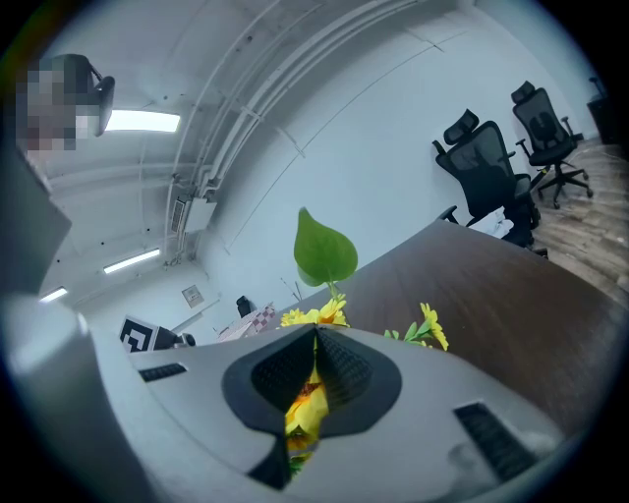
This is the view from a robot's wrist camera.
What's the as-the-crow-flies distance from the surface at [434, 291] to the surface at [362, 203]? ~5.0 ft
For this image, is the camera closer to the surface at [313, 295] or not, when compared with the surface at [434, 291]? no
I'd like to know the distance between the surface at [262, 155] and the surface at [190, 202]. ~4.9 ft
